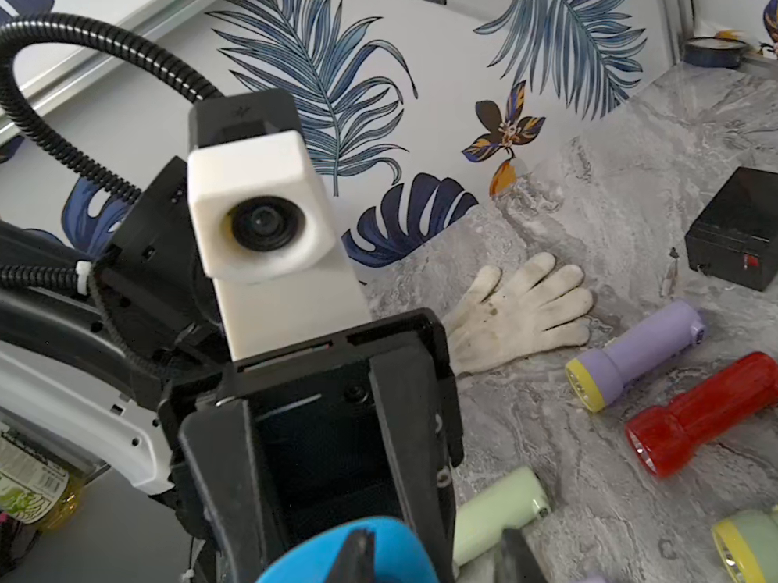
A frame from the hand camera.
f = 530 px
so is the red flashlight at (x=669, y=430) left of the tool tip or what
No
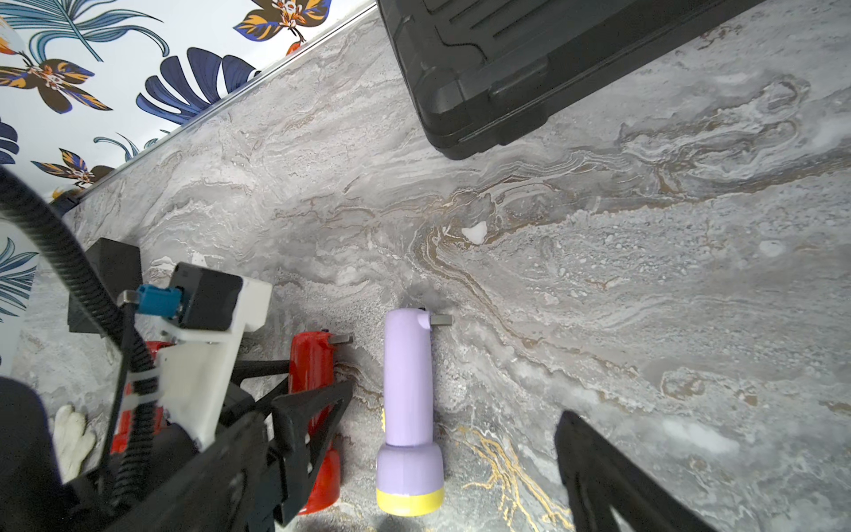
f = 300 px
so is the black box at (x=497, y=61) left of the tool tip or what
No
